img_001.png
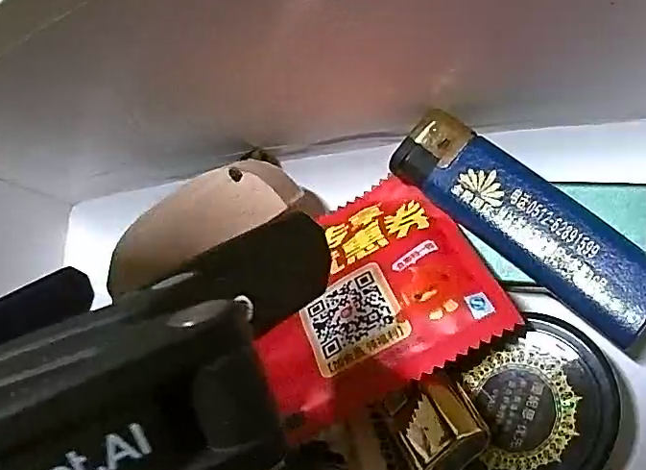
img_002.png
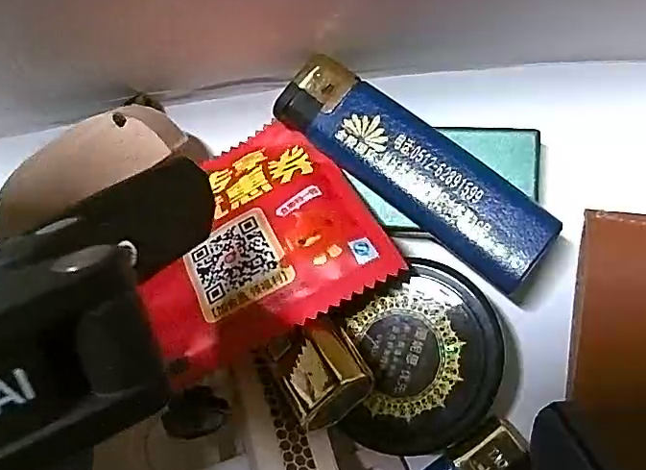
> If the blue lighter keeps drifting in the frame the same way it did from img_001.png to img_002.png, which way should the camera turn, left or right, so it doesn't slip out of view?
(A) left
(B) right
A
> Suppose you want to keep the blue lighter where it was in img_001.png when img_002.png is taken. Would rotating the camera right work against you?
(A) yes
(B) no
A
